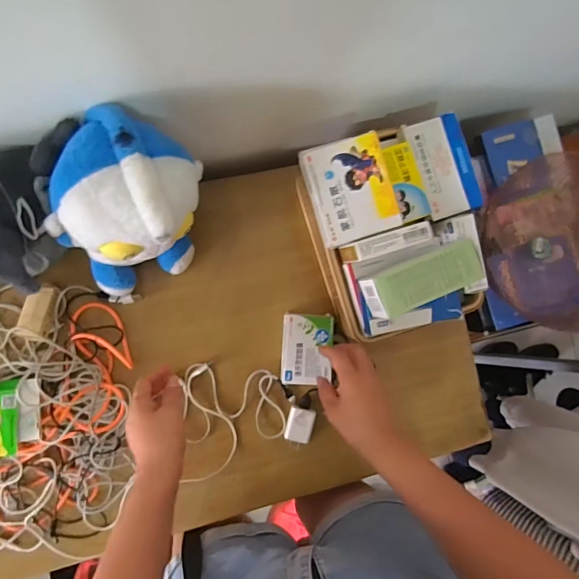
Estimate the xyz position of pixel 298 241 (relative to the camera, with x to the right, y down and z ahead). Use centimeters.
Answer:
(1.4, -7.3, 64.7)

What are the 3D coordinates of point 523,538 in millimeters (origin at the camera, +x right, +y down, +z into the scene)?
(200, 213, 361)

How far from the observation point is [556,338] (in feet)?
4.070

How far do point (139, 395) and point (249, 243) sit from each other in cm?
27.2

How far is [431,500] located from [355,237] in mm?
292

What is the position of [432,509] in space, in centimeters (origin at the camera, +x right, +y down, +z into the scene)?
(13.5, 20.8, 39.9)

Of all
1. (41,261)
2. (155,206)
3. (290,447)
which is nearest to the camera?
(155,206)

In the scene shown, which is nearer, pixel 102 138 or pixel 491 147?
pixel 102 138

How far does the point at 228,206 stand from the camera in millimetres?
626

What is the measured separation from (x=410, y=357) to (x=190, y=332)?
340mm

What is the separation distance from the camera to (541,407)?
31.34 inches

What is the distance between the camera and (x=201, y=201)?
2.028 feet

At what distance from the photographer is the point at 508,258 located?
0.636m

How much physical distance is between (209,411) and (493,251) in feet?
1.594

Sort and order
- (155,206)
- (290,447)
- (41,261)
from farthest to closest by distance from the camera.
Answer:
(290,447)
(41,261)
(155,206)

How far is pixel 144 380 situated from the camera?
0.495m

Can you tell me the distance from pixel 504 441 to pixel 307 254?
484 mm

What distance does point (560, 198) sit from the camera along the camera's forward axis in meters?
0.659

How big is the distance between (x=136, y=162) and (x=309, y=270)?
0.321m

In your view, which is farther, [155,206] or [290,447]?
[290,447]

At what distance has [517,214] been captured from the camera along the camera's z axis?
648mm

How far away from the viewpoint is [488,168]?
2.138ft

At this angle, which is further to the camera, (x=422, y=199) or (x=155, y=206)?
(x=422, y=199)
